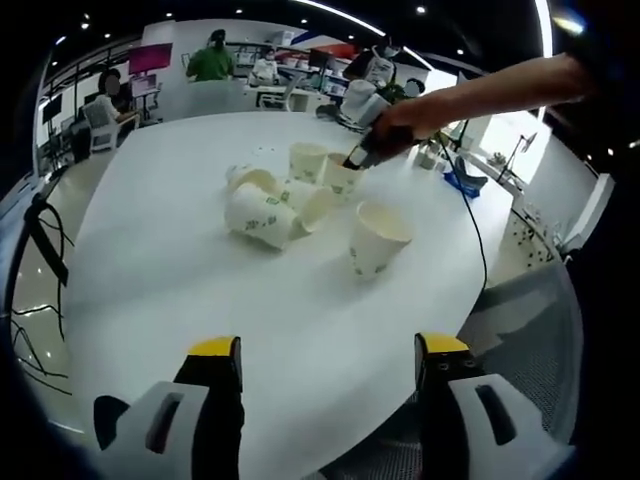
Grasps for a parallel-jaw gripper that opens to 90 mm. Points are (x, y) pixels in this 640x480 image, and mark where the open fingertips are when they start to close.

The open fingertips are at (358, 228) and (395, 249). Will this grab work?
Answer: No

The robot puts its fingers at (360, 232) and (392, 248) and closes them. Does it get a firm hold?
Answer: No

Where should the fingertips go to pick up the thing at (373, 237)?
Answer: [[345, 221], [409, 255]]

